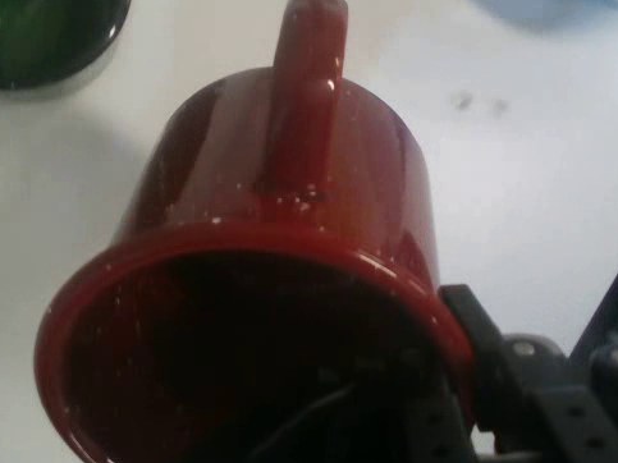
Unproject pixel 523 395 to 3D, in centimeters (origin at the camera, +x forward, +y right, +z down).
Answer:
(12.4, 3.4, 2.6)

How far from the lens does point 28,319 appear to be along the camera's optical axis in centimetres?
36.3

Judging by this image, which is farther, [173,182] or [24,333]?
[24,333]

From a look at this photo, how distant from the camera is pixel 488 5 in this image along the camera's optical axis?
0.41 m

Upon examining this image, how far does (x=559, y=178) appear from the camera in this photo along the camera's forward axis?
418 millimetres

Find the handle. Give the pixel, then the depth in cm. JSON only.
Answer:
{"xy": [309, 87], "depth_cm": 14.0}

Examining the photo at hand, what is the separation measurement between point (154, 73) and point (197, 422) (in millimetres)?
217

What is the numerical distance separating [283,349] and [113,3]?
6.29 inches

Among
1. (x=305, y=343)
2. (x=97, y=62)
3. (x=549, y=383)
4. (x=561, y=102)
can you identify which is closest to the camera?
(x=549, y=383)

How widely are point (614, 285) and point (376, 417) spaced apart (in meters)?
0.35

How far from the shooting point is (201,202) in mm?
141

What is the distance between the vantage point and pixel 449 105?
0.40 meters

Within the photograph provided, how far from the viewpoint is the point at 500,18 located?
1.335 feet

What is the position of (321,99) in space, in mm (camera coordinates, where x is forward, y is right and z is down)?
(141, 2, -24)

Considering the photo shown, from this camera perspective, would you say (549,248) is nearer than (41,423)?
No

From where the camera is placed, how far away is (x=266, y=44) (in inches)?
14.98

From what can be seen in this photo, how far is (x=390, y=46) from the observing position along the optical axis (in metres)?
0.39

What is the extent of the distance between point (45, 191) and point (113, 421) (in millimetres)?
205
